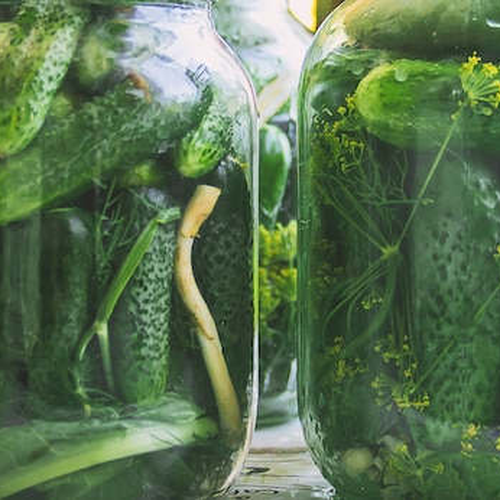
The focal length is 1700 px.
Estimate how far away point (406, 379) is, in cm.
72.3
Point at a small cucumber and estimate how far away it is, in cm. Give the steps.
Position in the image: (455, 294)
Opposite edges: (455, 158), (458, 447)
Size in pixels = √((458 - 455)² + (447 - 158)²) = 289 px
Real size ≈ 12.1 cm
Distance from the camera = focal length · real size / size in pixels = 1700 · 12.1 / 289 = 71.2 cm
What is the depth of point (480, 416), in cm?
70.7
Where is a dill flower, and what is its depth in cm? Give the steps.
Position in the image: (481, 87)
Opposite edges: (468, 58), (492, 110)
Size in pixels = √((492 - 468)² + (110 - 58)²) = 57 px
Real size ≈ 2.4 cm
Distance from the camera = focal length · real size / size in pixels = 1700 · 2.4 / 57 = 71.6 cm
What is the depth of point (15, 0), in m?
0.728
